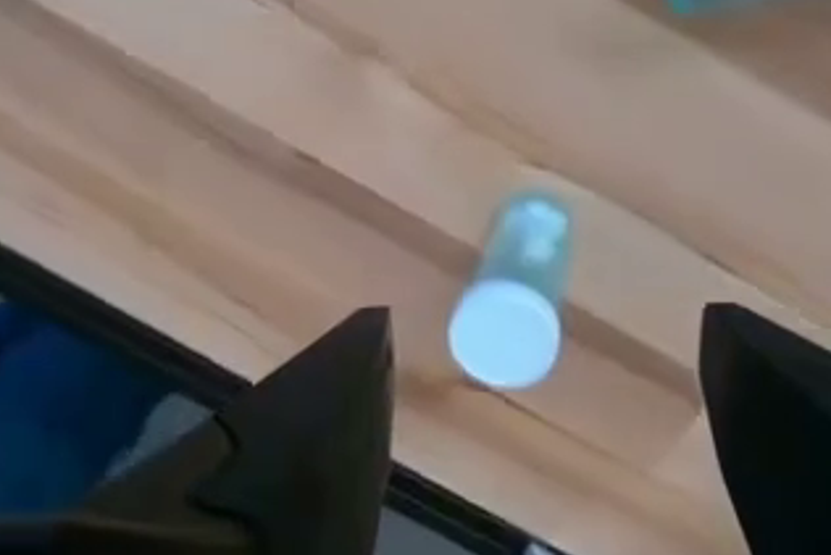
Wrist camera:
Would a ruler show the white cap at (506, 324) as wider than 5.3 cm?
No
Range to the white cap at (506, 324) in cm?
20.1 cm
